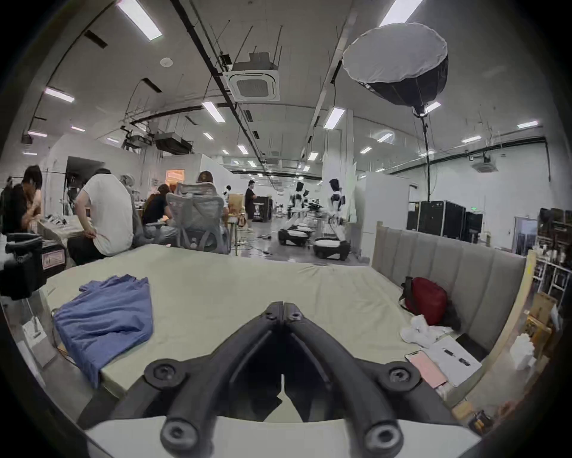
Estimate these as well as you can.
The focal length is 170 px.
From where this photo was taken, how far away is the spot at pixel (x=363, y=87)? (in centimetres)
361.3 centimetres

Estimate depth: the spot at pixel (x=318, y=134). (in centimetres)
640.3 centimetres

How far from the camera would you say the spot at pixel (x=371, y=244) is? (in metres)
3.020 metres

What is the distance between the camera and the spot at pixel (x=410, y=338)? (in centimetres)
40.4 centimetres

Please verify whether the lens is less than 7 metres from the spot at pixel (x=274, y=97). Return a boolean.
true

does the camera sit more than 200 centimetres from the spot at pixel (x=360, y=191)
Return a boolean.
true

